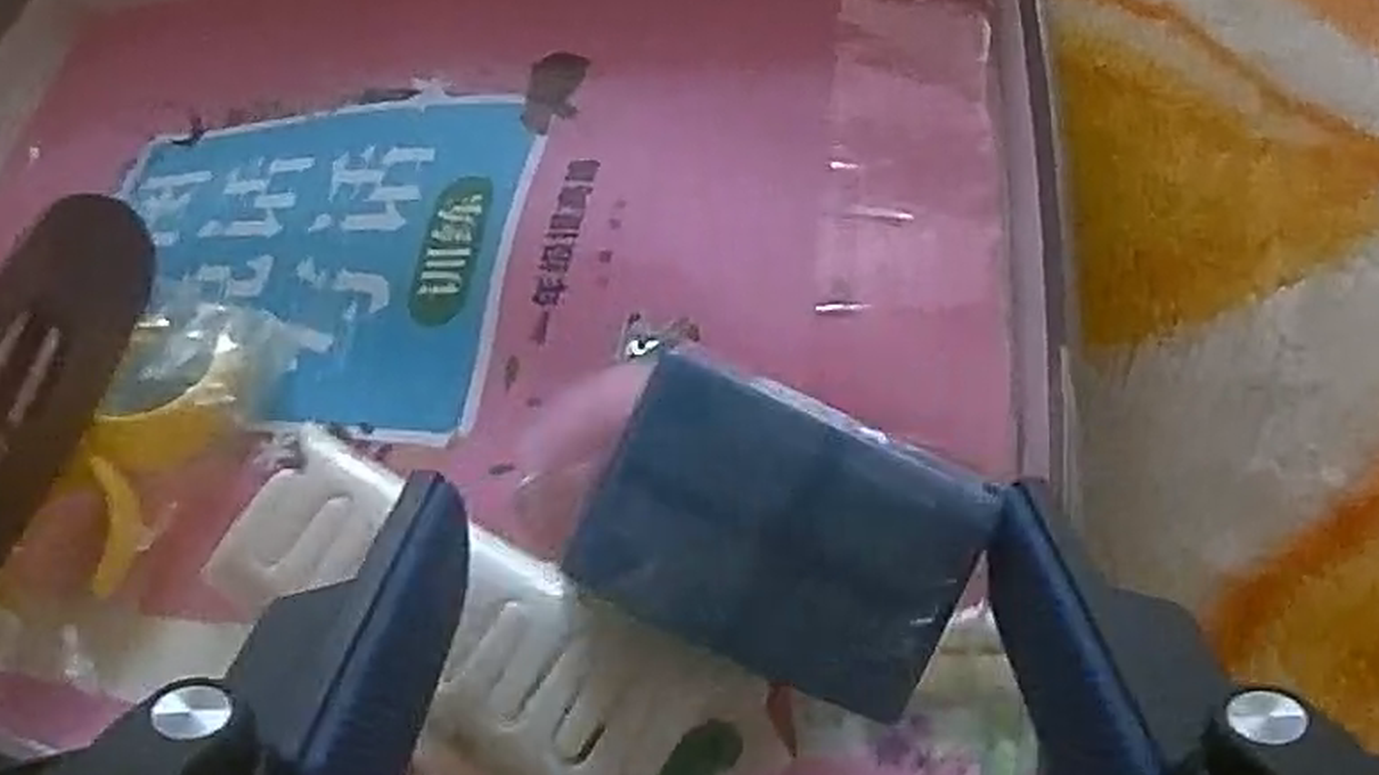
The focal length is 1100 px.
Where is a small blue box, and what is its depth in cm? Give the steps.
Location: (790, 540)
Endpoints: (612, 456), (950, 616)
Size in the image = √((950 - 612)² + (616 - 456)²) = 374 px
Physical size ≈ 4.1 cm
Depth = focal length · physical size / size in the image = 1100 · 4.1 / 374 = 12.1 cm
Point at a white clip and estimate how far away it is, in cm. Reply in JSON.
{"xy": [562, 709], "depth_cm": 11.5}
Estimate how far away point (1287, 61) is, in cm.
19.7
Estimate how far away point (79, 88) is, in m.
0.295
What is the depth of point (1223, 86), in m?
0.197
